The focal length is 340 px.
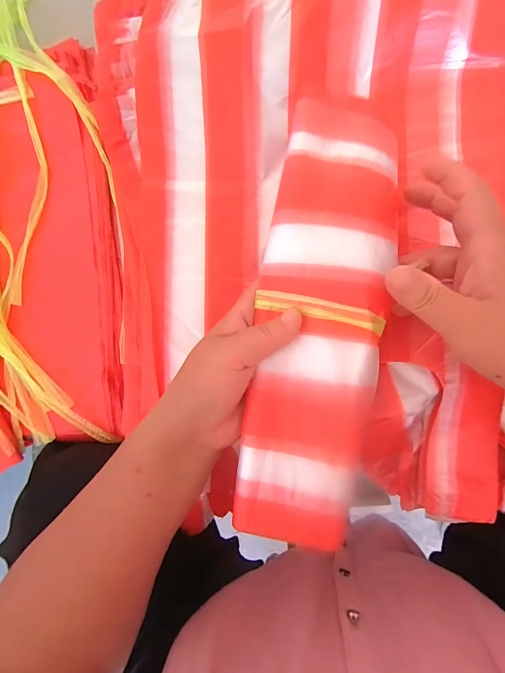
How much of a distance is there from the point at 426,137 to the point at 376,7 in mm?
103

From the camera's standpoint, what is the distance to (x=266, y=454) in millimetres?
230

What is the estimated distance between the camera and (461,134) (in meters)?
0.28

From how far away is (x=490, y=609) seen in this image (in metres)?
0.26

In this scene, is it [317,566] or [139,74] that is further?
[317,566]

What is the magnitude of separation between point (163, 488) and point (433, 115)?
36.9 cm

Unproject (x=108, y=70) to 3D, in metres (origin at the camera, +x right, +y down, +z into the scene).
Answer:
(-0.127, -0.235, 0.297)

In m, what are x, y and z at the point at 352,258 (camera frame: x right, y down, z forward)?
(0.067, -0.053, 0.225)

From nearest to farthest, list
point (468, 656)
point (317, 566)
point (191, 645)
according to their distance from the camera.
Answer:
point (468, 656), point (191, 645), point (317, 566)

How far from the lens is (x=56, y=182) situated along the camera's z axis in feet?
1.31

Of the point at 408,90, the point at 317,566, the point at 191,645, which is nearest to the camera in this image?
the point at 191,645

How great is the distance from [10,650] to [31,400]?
22.6 centimetres

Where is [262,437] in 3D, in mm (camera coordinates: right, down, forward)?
(7, 69, 230)

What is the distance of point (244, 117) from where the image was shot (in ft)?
0.96

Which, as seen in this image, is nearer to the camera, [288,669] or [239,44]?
[288,669]

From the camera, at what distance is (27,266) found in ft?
1.30

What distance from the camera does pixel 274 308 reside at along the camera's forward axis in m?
0.23

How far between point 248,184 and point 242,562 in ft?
1.47

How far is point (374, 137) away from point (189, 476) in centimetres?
27.8

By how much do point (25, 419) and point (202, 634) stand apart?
28.4 centimetres

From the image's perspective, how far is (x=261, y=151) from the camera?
302 mm

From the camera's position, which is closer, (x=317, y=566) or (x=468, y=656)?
(x=468, y=656)

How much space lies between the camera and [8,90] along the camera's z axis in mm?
391
